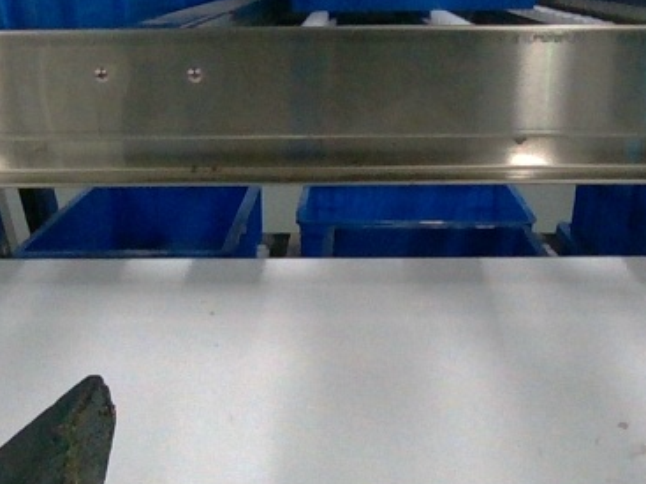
Question: Point column 527, row 352 and point column 240, row 282: which is further from the camera?
Answer: point column 240, row 282

Question: is point column 213, row 396 closer than 60 cm to the camera
Answer yes or no.
Answer: Yes.

Question: Which is the far one, point column 521, row 308 or point column 544, row 447?
Answer: point column 521, row 308

Question: I'd like to know the distance between point column 544, row 447 and point column 240, row 282. Report lengths in cm. Digits only.
Answer: 24.6

Question: Checking: how far is point column 321, row 465 from my camera right now in cm? Digits only.
Answer: 36.9

